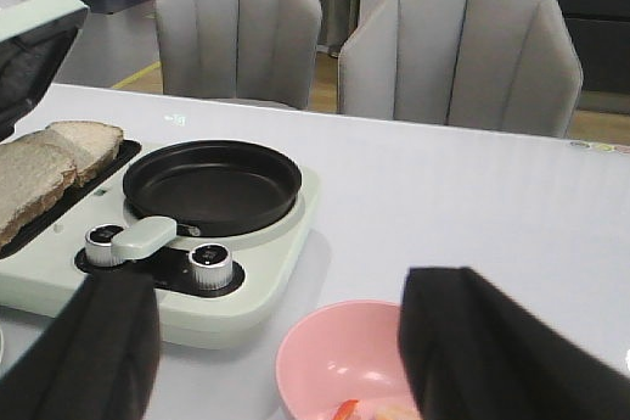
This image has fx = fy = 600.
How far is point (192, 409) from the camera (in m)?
0.408
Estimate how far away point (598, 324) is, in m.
0.499
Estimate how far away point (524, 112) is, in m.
1.208
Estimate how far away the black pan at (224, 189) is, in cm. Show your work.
Actual size ~ 15.7 cm
Edges: (124, 188), (299, 188)
Apparent size = 299 - 124 = 175 px
Distance from the camera = focal length * actual size / apparent size = 600 * 15.7 / 175 = 53.8 cm
